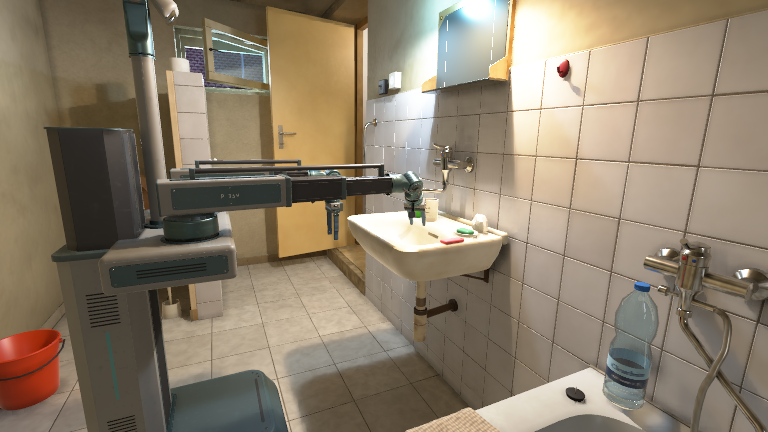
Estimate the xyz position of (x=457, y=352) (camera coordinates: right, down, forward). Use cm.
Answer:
(35.1, 65.1, 171.0)

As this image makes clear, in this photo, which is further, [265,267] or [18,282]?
[265,267]

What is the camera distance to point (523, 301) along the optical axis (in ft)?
4.283

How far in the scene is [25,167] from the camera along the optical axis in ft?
6.958

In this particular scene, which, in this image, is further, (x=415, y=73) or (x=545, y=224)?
(x=415, y=73)

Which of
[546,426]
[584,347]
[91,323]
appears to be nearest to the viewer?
[546,426]

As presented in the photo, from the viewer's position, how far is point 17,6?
218.3cm

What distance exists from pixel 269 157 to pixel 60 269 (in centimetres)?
251.1

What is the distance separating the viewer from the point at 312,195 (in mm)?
1079

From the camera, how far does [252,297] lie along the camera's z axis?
2.739 metres

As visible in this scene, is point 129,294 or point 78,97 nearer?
point 129,294

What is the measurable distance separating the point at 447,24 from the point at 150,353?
1647 millimetres

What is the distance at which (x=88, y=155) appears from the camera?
2.901ft

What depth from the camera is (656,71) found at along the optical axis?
0.862 meters

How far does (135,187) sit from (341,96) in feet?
8.047

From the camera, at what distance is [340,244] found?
138.77 inches

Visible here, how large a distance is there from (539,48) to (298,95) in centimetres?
226.9

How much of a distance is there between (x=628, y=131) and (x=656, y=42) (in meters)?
0.210

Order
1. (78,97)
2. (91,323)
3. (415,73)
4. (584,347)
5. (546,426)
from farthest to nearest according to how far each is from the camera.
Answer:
(78,97)
(415,73)
(584,347)
(91,323)
(546,426)

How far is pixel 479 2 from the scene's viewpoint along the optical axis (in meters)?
1.375

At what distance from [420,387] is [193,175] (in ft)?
4.742

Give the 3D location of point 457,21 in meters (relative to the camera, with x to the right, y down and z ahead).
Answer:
(0.308, -0.815, 1.502)

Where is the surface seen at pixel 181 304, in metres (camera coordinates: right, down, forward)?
(-1.473, 0.644, 2.608)
